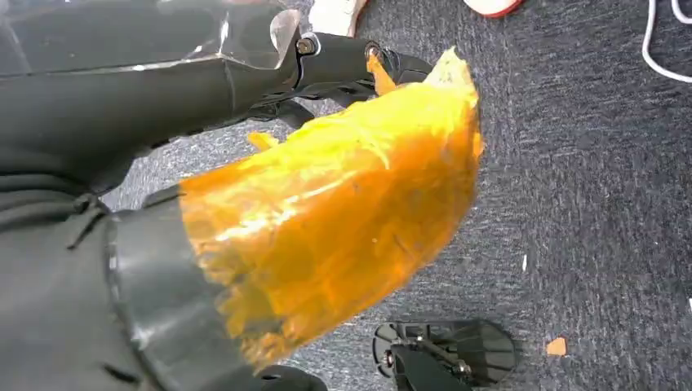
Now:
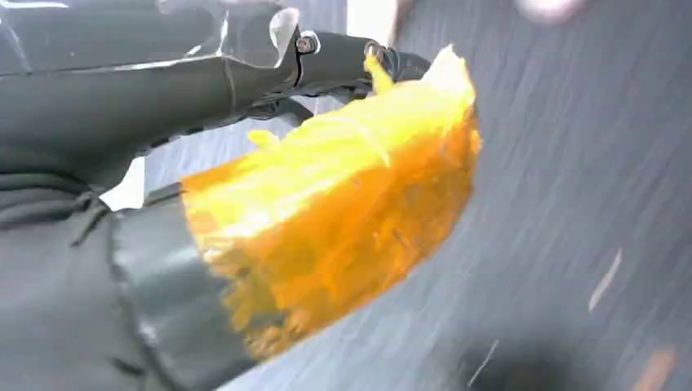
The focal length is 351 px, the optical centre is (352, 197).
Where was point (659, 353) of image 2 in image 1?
[557, 334]
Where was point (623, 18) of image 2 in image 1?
[536, 51]
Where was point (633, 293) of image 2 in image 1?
[539, 284]
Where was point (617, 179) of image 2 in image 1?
[529, 185]
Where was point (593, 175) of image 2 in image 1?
[511, 181]
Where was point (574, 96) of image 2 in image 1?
[497, 113]
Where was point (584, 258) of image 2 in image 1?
[502, 253]
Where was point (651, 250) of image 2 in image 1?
[554, 246]
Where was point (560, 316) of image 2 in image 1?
[481, 305]
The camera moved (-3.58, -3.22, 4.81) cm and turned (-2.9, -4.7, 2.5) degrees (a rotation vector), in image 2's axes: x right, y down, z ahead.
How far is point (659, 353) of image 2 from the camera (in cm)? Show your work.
Match in image 1: (557, 334)
Lens distortion: small
Without the rotation = (557, 334) rotated by (2.9, 4.7, -2.5) degrees = (599, 311)
Shift in x = 599 - 659 = -60 px
Pixels from centre = 599 - 352 = 247 px
Depth = (focal length · move right - pixels from centre · move ahead) / shift = (351 · (-3.58) - 247 · 4.81) / (-60) = (-1256.58 - 1188.07) / (-60) = -2444.65 / (-60) = 40.7 cm
